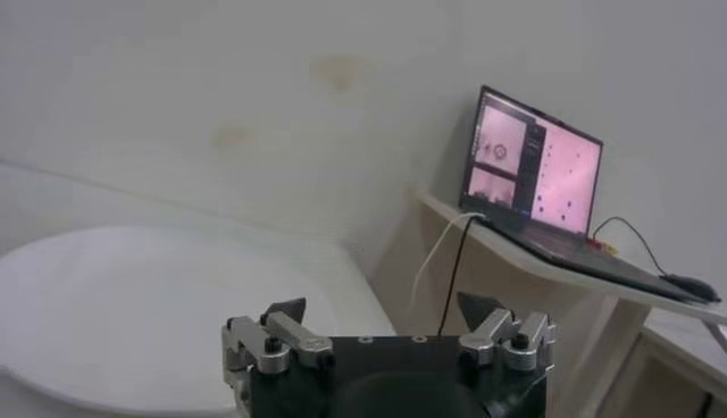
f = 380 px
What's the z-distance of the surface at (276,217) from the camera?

29.0 inches.

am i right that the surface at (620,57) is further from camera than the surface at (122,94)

Yes.

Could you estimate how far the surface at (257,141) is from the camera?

27.0 inches.

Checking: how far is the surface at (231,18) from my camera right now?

24.4 inches.

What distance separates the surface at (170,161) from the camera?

25.6 inches.

